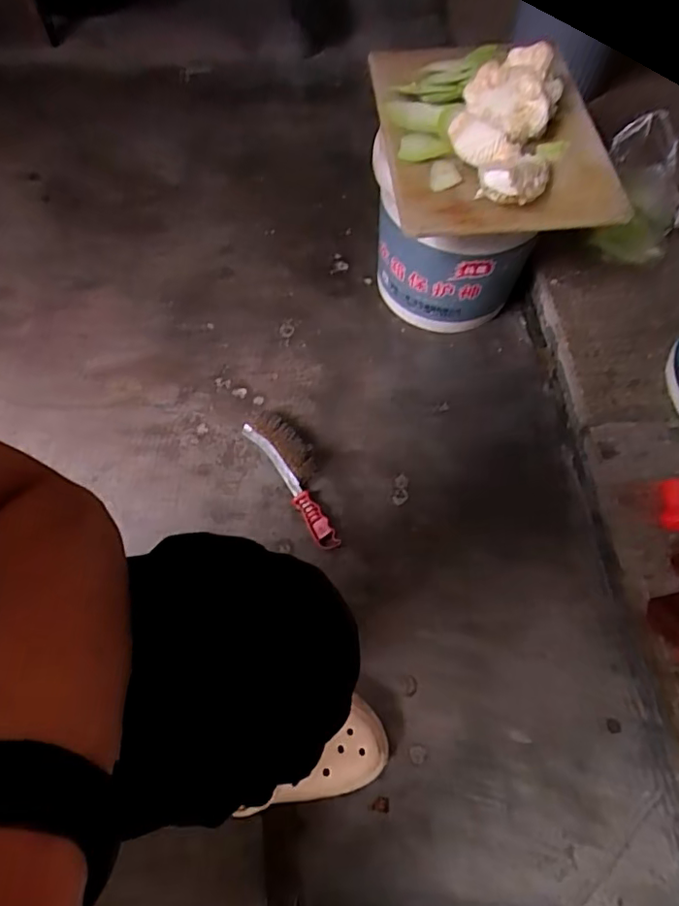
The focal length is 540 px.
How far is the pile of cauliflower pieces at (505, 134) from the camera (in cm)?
64.9
